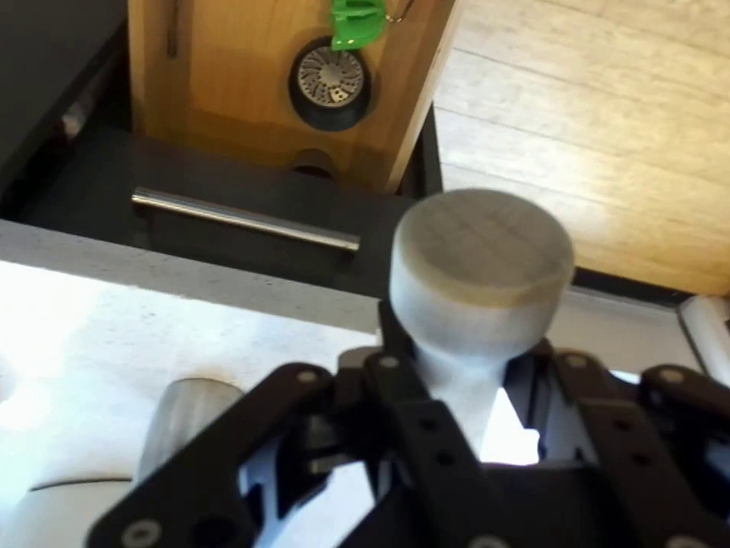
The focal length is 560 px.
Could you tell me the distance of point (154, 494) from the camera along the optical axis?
8.5 centimetres

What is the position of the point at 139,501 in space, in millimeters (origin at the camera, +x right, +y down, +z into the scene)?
(-34, 35, 84)

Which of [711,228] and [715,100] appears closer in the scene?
[715,100]

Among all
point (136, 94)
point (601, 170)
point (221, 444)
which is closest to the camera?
point (221, 444)

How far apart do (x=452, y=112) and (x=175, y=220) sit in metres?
0.883

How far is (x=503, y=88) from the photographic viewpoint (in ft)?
3.762

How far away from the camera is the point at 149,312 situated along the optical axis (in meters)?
0.386

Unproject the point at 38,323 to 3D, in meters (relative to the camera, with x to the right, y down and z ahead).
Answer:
(-0.242, 0.036, 0.405)

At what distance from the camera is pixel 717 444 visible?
0.111 m

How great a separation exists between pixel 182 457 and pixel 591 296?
1.629 meters

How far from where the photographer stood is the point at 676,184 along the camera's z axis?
1.313 m

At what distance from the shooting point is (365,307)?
421mm

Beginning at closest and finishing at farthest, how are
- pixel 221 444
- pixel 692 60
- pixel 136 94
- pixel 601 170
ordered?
pixel 221 444 → pixel 136 94 → pixel 692 60 → pixel 601 170

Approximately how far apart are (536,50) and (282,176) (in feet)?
2.586

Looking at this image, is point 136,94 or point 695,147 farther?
point 695,147

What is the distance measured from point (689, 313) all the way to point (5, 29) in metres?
1.708

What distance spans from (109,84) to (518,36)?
81.5 centimetres

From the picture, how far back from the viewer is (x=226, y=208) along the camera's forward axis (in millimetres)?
419

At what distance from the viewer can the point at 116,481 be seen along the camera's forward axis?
1.981 feet

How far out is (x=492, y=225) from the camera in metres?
0.136

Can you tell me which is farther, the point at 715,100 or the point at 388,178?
the point at 715,100

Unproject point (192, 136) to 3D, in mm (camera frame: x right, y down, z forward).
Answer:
(-186, -148, 595)

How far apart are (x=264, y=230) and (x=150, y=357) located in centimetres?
13.4
